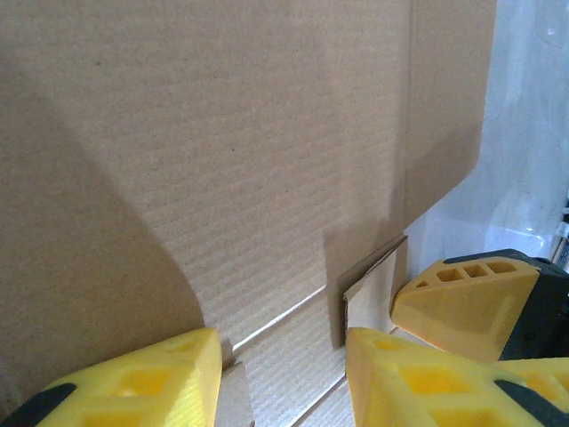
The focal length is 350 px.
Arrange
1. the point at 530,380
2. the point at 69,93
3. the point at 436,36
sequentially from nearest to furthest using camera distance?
the point at 69,93, the point at 530,380, the point at 436,36

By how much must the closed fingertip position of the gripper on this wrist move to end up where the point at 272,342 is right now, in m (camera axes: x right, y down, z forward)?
(-0.003, 0.006, 0.021)

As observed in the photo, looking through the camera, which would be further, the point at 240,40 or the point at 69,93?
the point at 240,40

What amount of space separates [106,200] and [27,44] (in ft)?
0.094

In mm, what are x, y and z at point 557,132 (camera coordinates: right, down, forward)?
(257, -76, 318)

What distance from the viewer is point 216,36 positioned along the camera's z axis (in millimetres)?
77

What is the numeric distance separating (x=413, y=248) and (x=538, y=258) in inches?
2.33

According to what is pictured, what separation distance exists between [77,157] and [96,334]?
3.8 centimetres

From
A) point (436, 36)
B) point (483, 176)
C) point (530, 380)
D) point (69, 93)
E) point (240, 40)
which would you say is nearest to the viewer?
point (69, 93)

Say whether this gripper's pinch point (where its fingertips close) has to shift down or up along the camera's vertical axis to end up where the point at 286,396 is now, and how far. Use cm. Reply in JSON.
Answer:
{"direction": "down", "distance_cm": 3.1}

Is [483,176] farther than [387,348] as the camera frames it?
Yes

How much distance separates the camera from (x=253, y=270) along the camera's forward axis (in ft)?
0.331

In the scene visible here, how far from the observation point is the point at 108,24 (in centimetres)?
6.3

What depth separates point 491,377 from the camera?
0.064 meters

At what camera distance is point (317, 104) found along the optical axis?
0.338ft

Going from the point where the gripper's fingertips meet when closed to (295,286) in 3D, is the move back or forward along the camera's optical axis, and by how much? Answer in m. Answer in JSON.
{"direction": "forward", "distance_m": 0.022}

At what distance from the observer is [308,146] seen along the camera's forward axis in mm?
105

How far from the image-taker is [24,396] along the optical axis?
6.7 centimetres

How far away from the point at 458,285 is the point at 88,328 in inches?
5.64

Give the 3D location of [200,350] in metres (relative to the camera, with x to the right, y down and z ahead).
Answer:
(-0.017, 0.030, 0.076)

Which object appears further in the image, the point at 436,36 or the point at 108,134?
the point at 436,36

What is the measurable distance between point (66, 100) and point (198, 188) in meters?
0.032

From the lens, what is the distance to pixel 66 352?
7.1 cm

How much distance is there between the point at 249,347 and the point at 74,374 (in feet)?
0.170

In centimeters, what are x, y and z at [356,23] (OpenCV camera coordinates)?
(2.4, -5.9, 10.6)

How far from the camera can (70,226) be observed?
2.60 inches

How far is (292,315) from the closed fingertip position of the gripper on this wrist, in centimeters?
2.5
